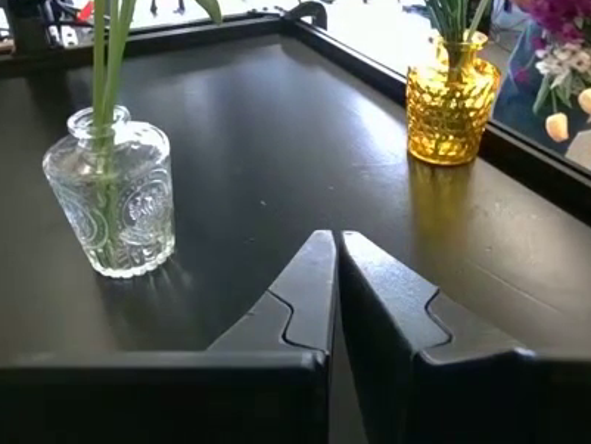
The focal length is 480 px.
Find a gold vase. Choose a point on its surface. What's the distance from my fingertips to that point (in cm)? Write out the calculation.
Where the fingertips would meet: pixel (345, 256), depth ≈ 10.9 cm
Gold vase: pixel (451, 87), depth ≈ 36.5 cm
Forward = object depth - fingertip depth = 36.5 - 10.9 = 25.6 cm
Right of the fingertips ≈ 10.6 cm
Down from the fingertips ≈ -8.4 cm
Straight-line distance = √(forward² + right² + down²) = √(25.6² + 10.6² + (-8.4)²) = 29.0 cm
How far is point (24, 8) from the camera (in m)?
0.606
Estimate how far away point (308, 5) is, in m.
0.762
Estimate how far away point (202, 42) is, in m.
0.724
